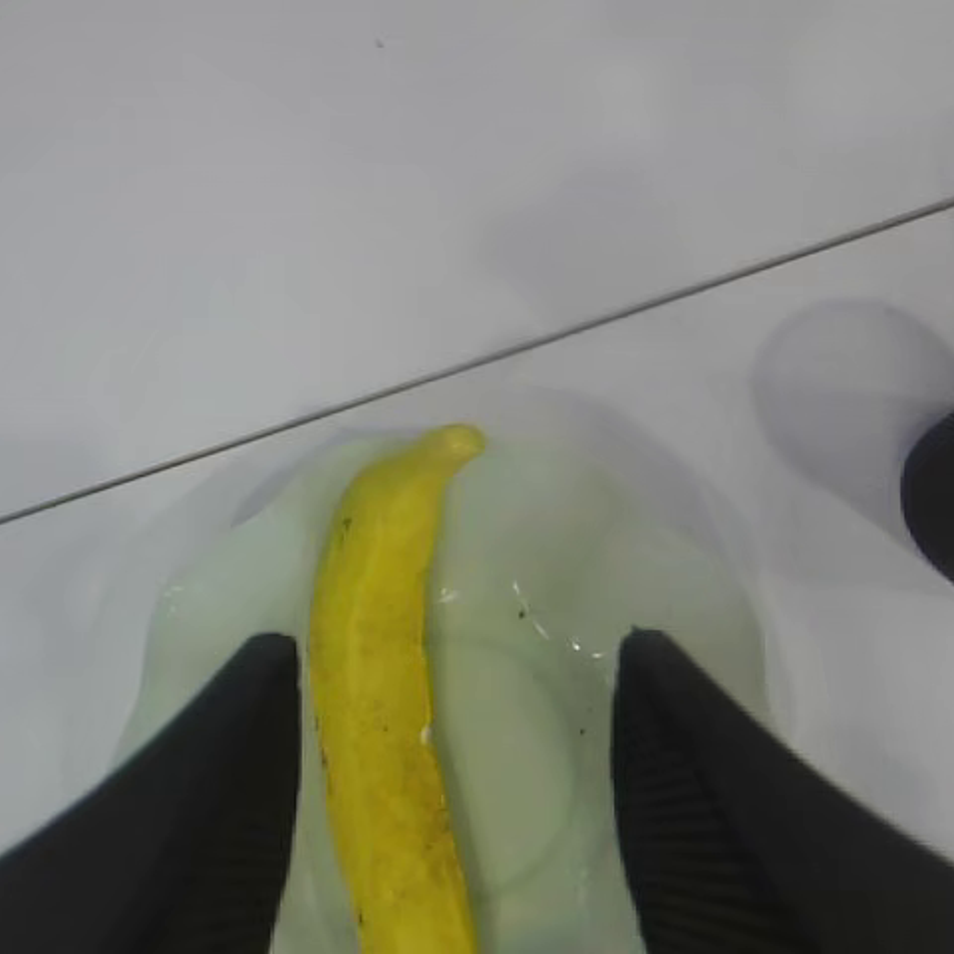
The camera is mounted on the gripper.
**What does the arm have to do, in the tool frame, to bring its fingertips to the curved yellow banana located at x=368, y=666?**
2.6 cm left, then 11.2 cm down, then 17.4 cm forward

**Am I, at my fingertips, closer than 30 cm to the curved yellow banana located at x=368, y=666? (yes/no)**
yes

